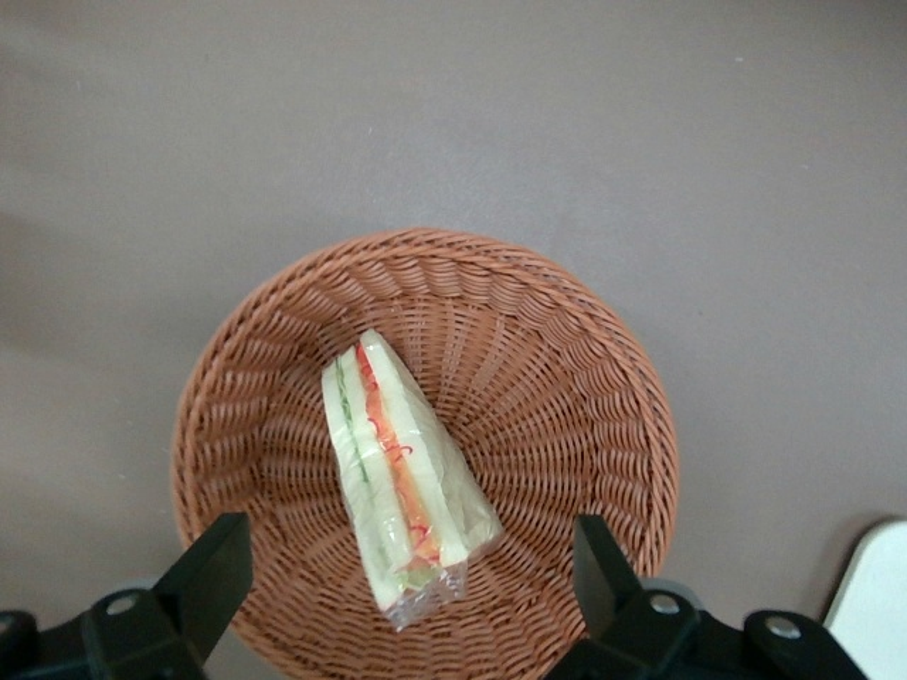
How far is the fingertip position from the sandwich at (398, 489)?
10.1 cm.

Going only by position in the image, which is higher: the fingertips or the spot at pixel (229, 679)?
The fingertips.

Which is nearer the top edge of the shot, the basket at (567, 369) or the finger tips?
The basket at (567, 369).

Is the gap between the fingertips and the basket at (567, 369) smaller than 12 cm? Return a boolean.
False

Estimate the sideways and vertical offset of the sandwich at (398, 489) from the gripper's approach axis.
1.5 cm to the left, 3.2 cm down.

